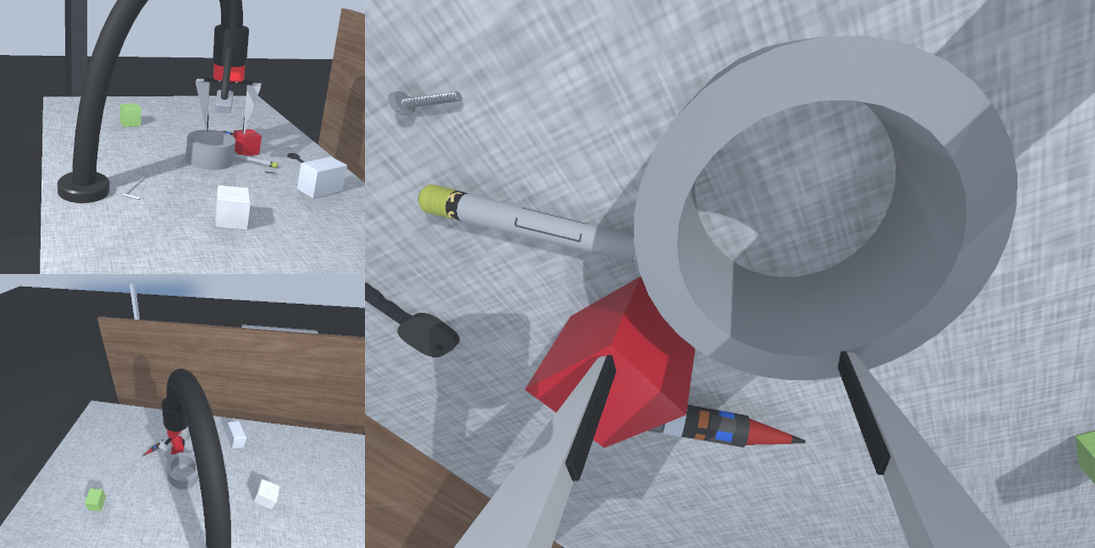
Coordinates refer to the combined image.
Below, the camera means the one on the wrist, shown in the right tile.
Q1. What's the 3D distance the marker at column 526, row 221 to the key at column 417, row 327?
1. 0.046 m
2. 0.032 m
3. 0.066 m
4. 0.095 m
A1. 4. 0.095 m

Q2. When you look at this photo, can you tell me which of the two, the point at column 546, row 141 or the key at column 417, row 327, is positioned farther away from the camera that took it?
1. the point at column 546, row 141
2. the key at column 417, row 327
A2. 2. the key at column 417, row 327

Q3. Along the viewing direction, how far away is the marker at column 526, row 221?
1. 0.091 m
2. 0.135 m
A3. 2. 0.135 m

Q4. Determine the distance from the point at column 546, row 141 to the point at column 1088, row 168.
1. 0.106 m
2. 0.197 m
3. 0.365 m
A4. 2. 0.197 m

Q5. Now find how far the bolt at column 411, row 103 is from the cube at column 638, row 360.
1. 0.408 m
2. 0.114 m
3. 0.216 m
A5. 2. 0.114 m

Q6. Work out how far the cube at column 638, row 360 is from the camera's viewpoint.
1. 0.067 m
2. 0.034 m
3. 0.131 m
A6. 3. 0.131 m

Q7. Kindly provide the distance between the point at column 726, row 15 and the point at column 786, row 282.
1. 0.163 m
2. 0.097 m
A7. 2. 0.097 m

